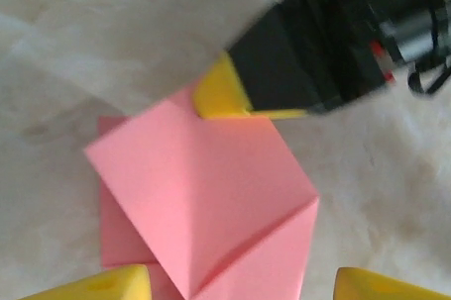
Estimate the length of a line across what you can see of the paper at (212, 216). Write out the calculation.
Physical span ~ 14.2 cm
Endpoints: (118, 126), (297, 299)
Apparent span = sqrt((297 - 118)**2 + (299 - 126)**2) = 249 px
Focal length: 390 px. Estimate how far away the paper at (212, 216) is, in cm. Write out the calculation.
Depth = focal length * physical span / apparent span = 390 * 14.2 / 249 = 22.2 cm
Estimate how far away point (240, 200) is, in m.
0.22
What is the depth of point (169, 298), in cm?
23.2
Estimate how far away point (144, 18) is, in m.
0.29
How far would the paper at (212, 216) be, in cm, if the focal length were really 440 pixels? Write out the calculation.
Depth = focal length * physical span / apparent span = 440 * 14.2 / 249 = 25.1 cm
